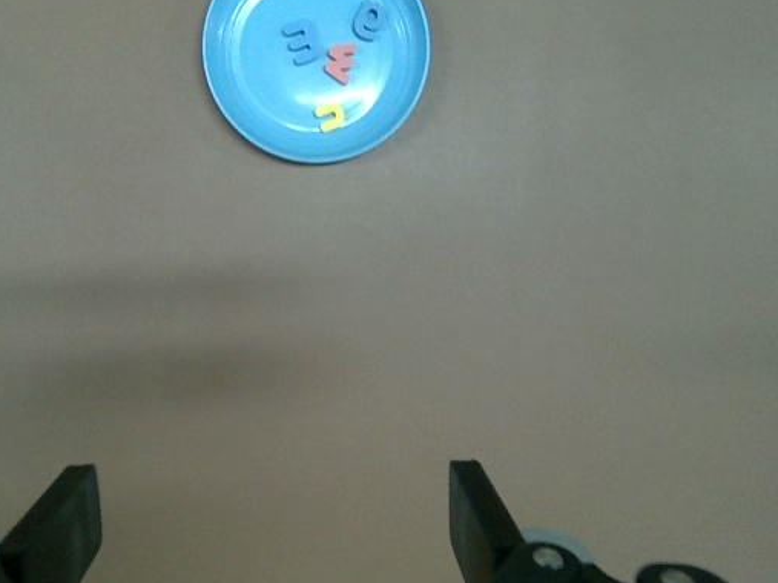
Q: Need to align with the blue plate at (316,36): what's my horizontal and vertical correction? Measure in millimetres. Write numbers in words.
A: right by sixteen millimetres / up by two hundred eleven millimetres
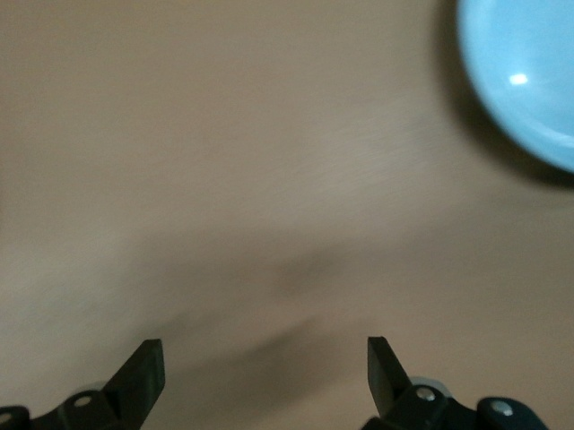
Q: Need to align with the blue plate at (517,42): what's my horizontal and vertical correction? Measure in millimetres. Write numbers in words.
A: right by one hundred sixty millimetres / up by one hundred sixty-five millimetres
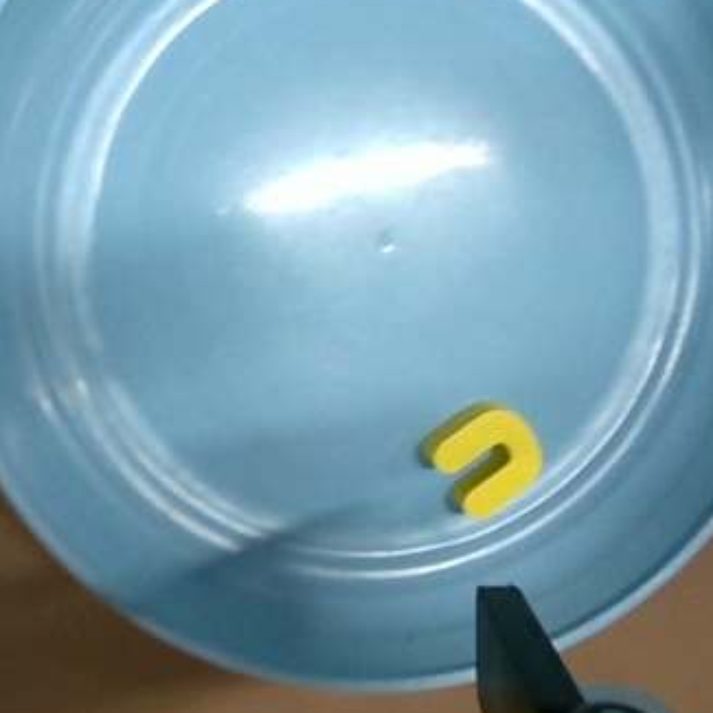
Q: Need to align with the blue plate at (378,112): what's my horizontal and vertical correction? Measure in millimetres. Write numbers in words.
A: right by thirty-four millimetres / up by ninety-seven millimetres
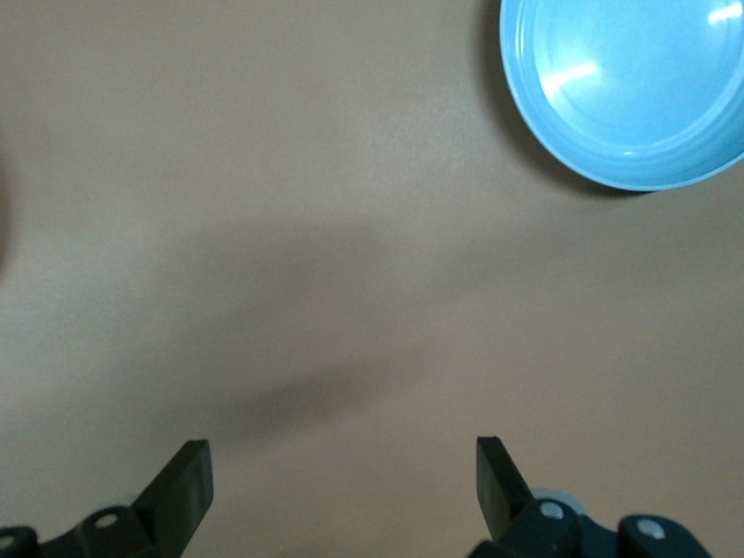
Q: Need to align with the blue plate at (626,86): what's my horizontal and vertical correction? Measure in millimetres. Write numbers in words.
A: right by one hundred seventy-six millimetres / up by one hundred seventy millimetres
